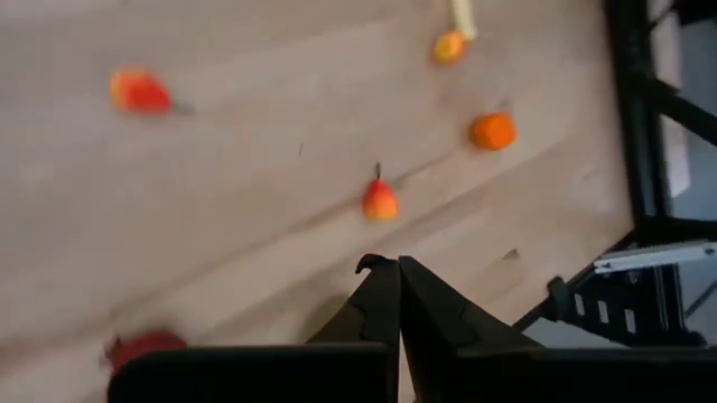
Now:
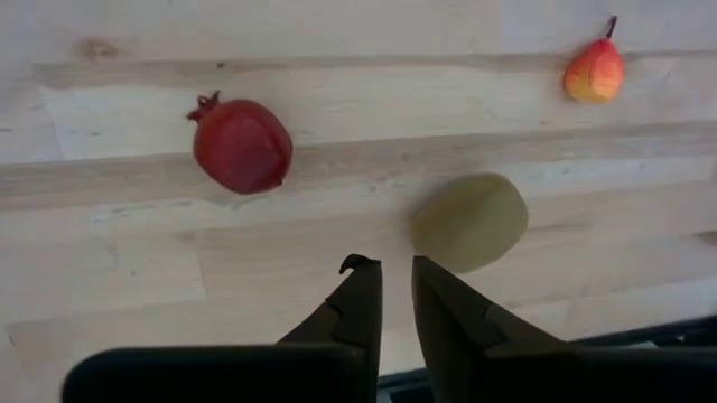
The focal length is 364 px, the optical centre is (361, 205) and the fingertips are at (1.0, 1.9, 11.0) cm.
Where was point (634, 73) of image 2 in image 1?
[408, 186]
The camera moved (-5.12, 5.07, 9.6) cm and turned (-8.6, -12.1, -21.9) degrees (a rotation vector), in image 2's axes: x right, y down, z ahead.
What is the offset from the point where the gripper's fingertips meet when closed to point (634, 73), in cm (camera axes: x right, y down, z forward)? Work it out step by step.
Match in image 1: (408, 186)
Lens distortion: small
Corrected for the turn = (408, 186) rotated by (8.6, 12.1, 21.9) degrees = (504, 165)
Shift in x = 504 - 634 = -130 px
Pixels from centre = 504 - 361 = 143 px
Depth = (focal length · move right - pixels from centre · move ahead) / shift = (364 · (-5.12) - 143 · 9.6) / (-130) = (-1863.68 - 1372.8) / (-130) = -3236.48 / (-130) = 24.9 cm
Right of the camera ≈ 19.0 cm
Down from the camera ≈ -9.1 cm
Offset = (right, down, depth) - fingertips = (19.0, -9.1, 24.9) - (1.0, 1.9, 11.0) = (18.0, -11.0, 13.9) cm
Between the fingers? no
